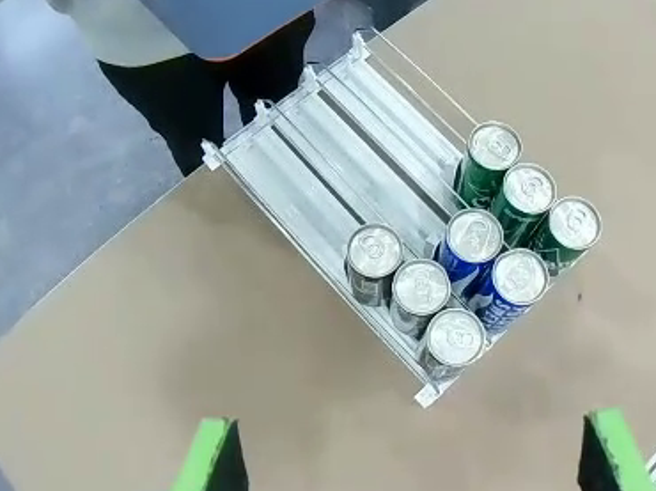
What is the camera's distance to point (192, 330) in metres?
0.686

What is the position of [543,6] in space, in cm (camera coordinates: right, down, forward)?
(29.0, -33.1, 80.0)

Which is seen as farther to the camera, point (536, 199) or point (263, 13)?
point (536, 199)

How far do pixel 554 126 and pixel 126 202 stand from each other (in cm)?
129.1

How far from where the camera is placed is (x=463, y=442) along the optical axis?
63.3 cm

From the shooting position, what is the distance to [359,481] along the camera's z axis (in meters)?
0.628

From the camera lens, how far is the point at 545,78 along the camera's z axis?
761 mm

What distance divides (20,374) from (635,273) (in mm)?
725

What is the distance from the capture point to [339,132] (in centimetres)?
74.2

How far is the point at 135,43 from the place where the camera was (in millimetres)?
768

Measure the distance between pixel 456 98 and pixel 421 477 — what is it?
1.464 feet

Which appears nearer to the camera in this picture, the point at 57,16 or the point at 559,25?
the point at 559,25

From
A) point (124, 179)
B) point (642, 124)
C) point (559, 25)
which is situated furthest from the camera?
point (124, 179)

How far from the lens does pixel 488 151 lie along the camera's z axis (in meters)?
0.580

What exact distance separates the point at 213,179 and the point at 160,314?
0.550ft

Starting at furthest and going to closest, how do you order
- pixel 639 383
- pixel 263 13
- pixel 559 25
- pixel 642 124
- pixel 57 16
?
pixel 57 16 → pixel 559 25 → pixel 642 124 → pixel 639 383 → pixel 263 13

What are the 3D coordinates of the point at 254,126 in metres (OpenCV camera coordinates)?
(-0.089, -0.140, 0.750)

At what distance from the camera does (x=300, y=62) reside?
112.1 cm

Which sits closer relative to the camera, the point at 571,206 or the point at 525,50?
the point at 571,206

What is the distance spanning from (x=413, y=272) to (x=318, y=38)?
4.789ft

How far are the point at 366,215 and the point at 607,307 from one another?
292 millimetres

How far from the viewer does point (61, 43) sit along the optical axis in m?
1.912

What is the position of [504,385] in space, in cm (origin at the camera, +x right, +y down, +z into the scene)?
(18.4, 15.0, 64.8)
